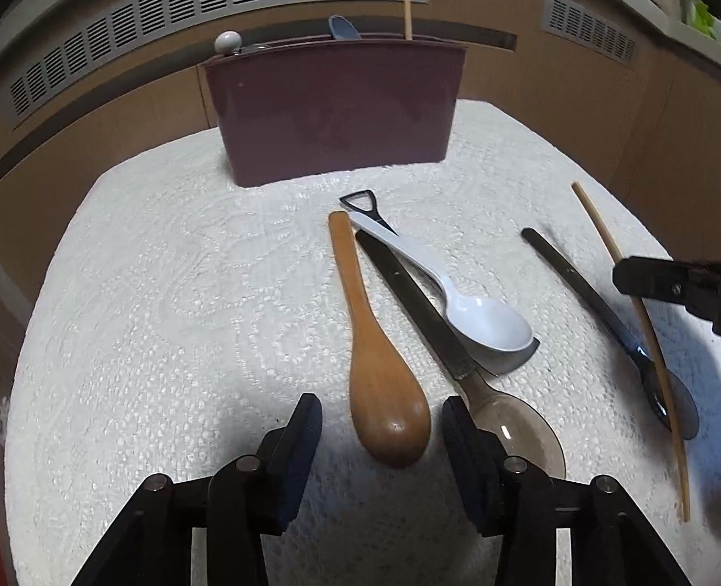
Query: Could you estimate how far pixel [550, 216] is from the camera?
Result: 0.208m
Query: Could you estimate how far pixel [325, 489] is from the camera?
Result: 0.103m
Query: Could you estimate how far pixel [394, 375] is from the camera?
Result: 0.122m
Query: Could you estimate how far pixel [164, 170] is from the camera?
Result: 0.272m
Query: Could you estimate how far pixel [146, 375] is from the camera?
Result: 0.133m
